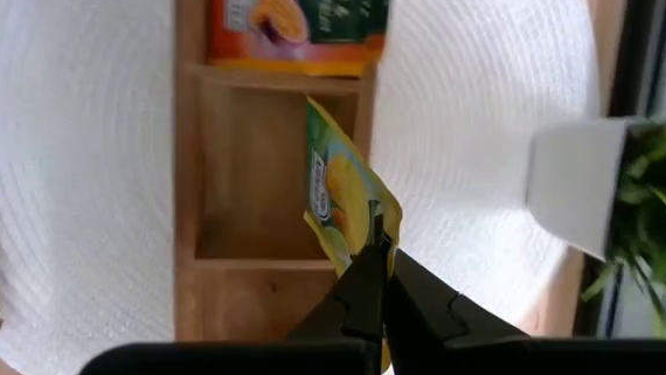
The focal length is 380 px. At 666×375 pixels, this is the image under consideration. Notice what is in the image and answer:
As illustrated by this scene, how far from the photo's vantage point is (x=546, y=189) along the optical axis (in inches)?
8.44

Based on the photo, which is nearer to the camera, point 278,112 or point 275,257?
point 275,257

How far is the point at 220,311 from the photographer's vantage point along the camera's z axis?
0.657 feet

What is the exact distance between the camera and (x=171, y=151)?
19.2 centimetres

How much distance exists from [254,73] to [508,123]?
155 mm

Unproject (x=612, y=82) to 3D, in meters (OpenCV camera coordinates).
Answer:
(0.180, -0.068, 0.234)

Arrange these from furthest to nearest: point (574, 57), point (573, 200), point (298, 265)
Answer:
point (574, 57) > point (573, 200) > point (298, 265)

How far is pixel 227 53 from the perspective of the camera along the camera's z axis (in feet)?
0.513

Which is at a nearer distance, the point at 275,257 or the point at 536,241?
the point at 275,257

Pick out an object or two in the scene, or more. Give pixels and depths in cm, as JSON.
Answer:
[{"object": "brown wooden tray", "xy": [192, 195], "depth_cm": 15.5}]

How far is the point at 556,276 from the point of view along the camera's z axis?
248 mm

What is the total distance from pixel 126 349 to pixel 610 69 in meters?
0.293

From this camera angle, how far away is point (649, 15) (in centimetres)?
22.0

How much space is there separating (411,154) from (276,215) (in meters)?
0.084

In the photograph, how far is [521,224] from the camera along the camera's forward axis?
0.237 m

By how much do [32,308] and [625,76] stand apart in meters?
0.362

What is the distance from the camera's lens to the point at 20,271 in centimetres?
18.9

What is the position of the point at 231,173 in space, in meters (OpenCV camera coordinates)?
(-0.051, -0.007, 0.193)
